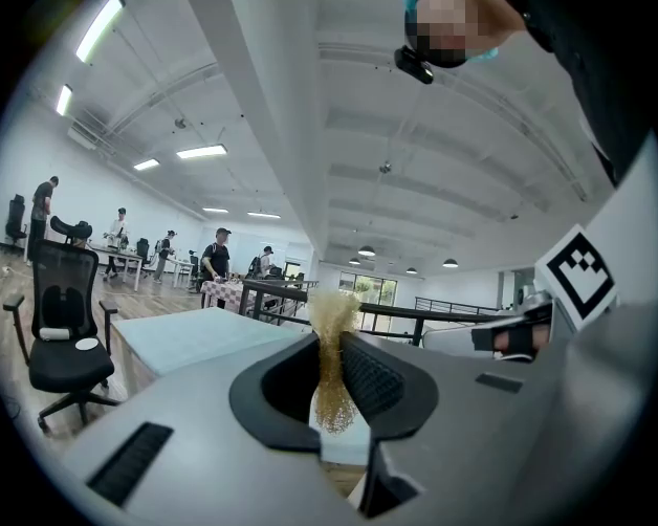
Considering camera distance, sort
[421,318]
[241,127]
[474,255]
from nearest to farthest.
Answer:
[421,318], [241,127], [474,255]

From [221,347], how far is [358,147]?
3.35 meters

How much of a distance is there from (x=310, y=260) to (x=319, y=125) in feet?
14.06

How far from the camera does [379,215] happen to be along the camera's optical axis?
456.0 centimetres

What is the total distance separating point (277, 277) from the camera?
3.15m

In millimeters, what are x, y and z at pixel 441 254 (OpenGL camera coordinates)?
(4728, 356, -5807)

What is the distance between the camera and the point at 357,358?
87mm

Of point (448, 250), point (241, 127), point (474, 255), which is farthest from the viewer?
point (448, 250)

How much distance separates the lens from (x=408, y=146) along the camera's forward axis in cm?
221.6

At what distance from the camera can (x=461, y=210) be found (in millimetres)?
3467

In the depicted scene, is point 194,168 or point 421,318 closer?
point 421,318

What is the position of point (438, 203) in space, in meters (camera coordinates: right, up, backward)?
(2.895, 1.557, -3.531)

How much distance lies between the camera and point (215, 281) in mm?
2075

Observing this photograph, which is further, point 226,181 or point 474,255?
point 474,255

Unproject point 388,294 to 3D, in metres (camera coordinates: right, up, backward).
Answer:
(2.355, -1.282, -6.015)

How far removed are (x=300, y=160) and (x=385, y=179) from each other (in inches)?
95.52

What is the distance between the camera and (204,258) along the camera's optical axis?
2120 mm

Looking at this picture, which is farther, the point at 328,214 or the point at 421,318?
the point at 328,214

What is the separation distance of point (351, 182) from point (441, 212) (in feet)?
8.94

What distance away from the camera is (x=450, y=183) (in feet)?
9.19

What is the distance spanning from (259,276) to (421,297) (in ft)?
20.67

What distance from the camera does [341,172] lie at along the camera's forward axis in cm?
328.5

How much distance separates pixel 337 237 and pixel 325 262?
1.12 metres
